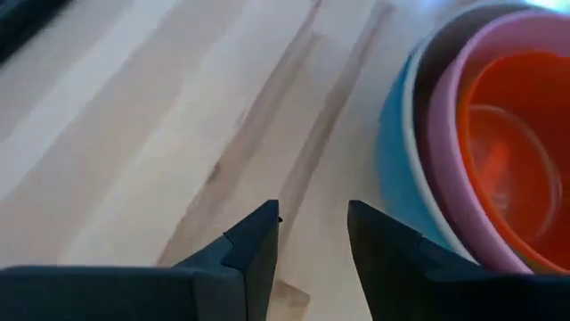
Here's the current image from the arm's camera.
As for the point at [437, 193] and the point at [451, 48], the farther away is the point at [451, 48].
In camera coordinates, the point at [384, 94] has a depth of 22.4 cm.
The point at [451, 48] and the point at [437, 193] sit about 9.0 cm from each other.
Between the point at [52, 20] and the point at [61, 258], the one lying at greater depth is the point at [52, 20].
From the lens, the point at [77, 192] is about 16.0 cm away.
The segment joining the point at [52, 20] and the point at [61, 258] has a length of 15.1 cm.
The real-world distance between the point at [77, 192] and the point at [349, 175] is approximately 16.5 cm.
